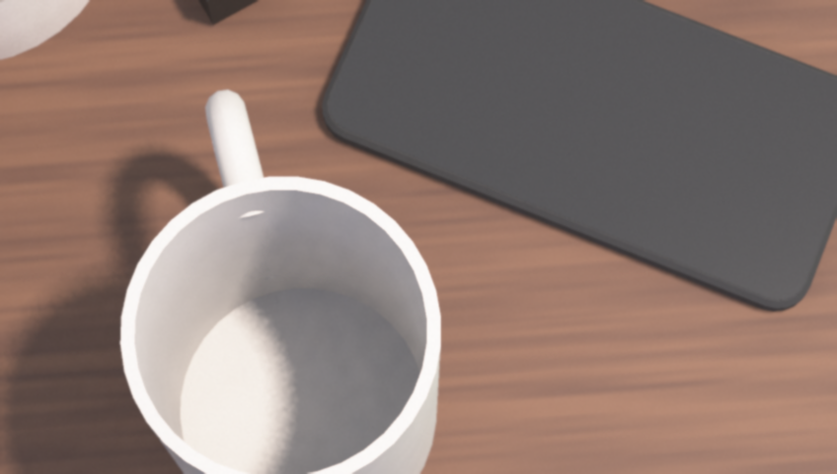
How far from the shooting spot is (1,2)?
596 millimetres

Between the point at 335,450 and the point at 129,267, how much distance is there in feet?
0.257

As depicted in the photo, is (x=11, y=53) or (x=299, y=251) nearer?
(x=299, y=251)

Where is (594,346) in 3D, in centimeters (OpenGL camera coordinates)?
(4.9, -3.0, -61.3)

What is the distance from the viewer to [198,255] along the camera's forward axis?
540 millimetres

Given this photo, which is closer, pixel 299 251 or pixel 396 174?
pixel 299 251

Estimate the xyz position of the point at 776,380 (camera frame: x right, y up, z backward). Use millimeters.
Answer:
(99, -40, -611)

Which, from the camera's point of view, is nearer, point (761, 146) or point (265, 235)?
point (265, 235)

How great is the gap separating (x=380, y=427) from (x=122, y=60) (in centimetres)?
13.0

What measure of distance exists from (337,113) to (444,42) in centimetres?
3.7

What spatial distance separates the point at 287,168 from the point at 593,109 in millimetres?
88

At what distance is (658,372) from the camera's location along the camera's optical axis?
61.1 centimetres

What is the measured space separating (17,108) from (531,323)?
0.159 m

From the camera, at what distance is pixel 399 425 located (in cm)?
49.9

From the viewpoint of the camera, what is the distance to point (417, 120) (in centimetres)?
62.0

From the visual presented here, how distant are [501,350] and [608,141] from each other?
0.066m

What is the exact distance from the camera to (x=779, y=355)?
24.11 inches

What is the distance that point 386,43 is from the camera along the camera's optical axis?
0.626 meters

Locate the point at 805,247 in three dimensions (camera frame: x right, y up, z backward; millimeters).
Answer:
(107, -3, -611)

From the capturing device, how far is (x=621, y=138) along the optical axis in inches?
24.37

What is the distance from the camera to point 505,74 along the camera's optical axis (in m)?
0.624
